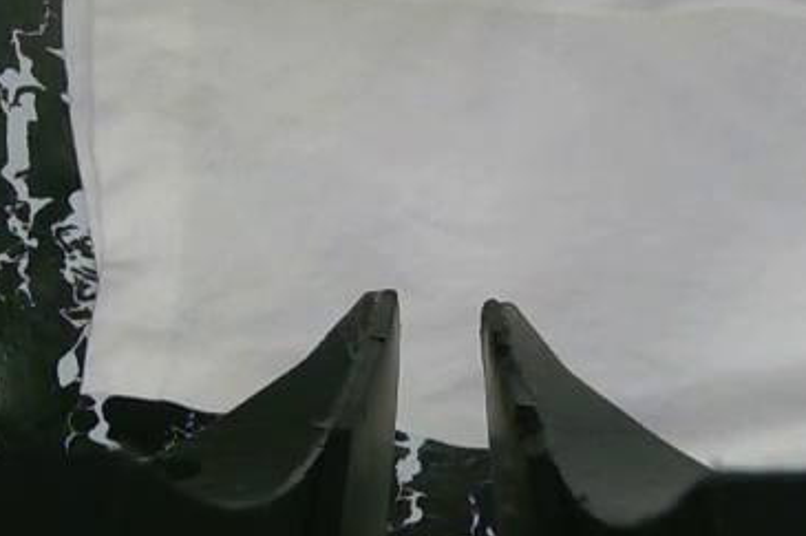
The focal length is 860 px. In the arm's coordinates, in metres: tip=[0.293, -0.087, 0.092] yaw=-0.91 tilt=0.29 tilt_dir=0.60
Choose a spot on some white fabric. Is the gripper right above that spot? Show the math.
White fabric: at (692, 14)
Spot straight below the gripper: (438, 114)
Error right in the image ≈ 0.058 m
Error up in the image ≈ 0.028 m
Image right, in the arm's axes = (cos(yaw), sin(yaw)) = (cos(-0.91), sin(-0.91)) = (0.614, -0.790)
Image up, in the arm's axes = (-sin(yaw), cos(yaw)) = (0.790, 0.614)
Move = error right × image right + error up × image up = 0.058 × (0.614, -0.790) + 0.028 × (0.790, 0.614) = (0.058, -0.029) m
Goal = tip + move = (0.293, -0.087) + (0.058, -0.029) = (0.351, -0.116) m
Distance to move = √(0.058² + (-0.029)²) = 0.065 m
Lined up (within 0.02 m)? 0.065 ≥ 0.02, so no
